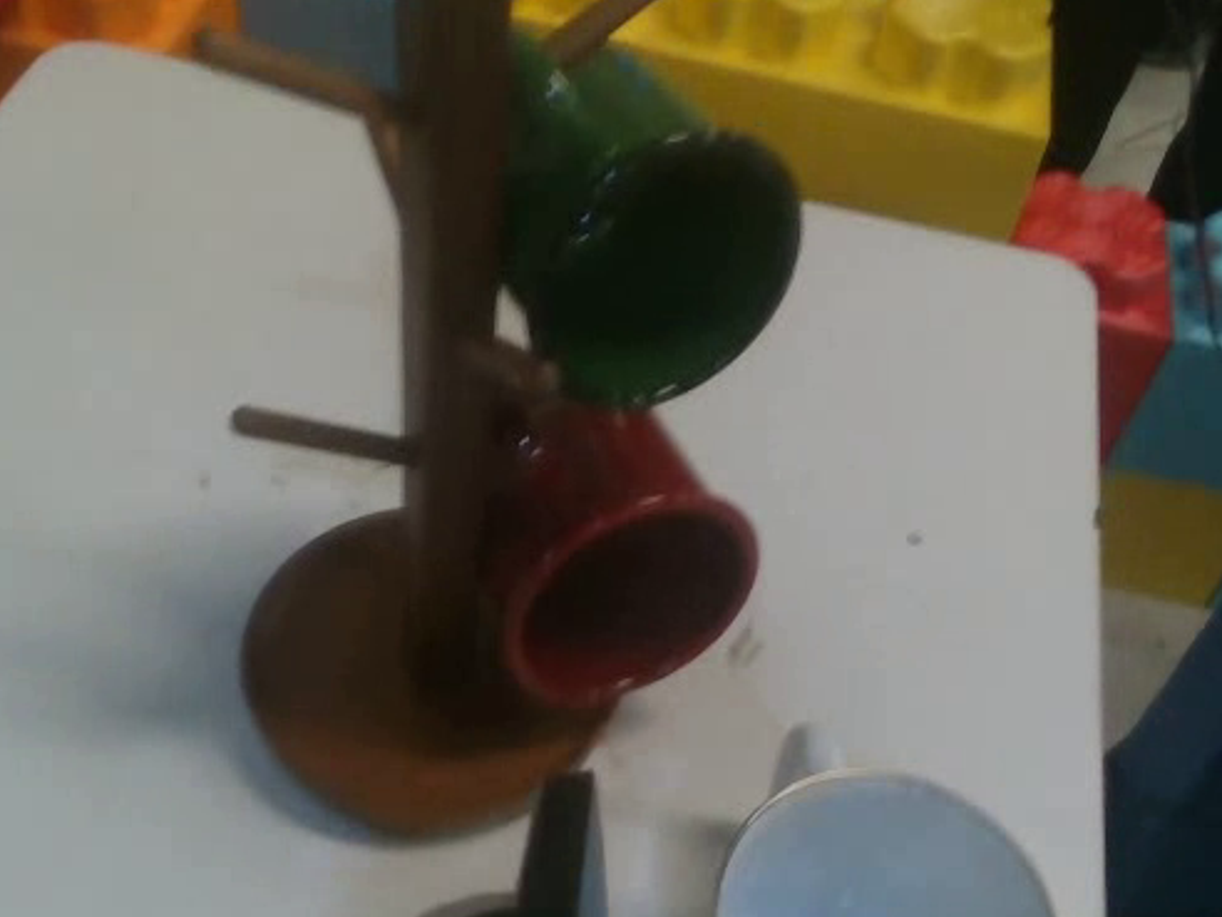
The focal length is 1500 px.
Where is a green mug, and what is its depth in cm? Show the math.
Position in the image: (651, 219)
Edges: (640, 405), (660, 83)
Apparent span = √((660 − 640)² + (405 − 83)²) = 323 px
True span ≈ 9.3 cm
Depth = focal length × true span ÷ apparent span = 1500 × 9.3 ÷ 323 = 43.2 cm
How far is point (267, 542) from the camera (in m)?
0.63
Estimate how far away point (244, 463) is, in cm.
65.8
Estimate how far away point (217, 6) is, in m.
1.07
